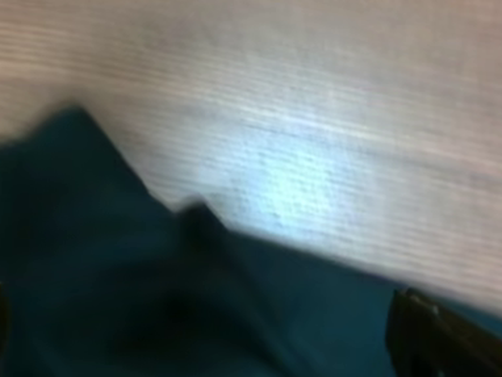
teleop check: sideways distance from claw to the garment seen at (x=162, y=304) in cm? -> 1.8 to the left
What's the remaining forward stroke to the garment seen at (x=162, y=304) in cm? Number only. -> 9.3
